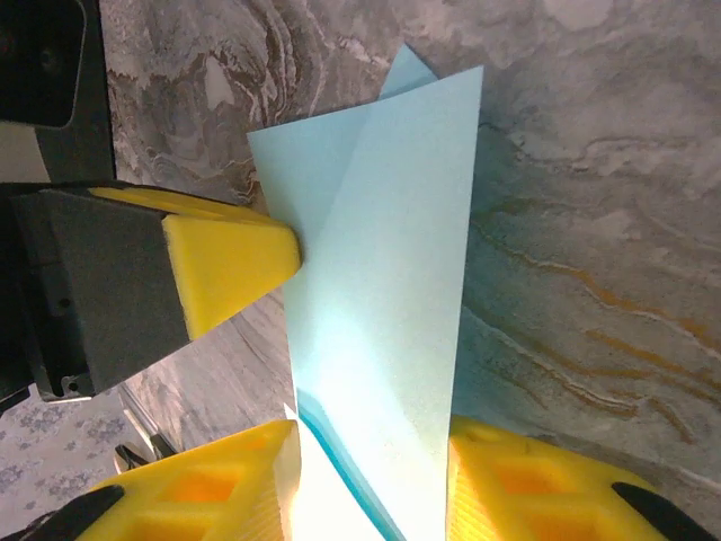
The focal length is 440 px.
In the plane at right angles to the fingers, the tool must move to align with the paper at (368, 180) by 0 inches to the right and 2 inches up.
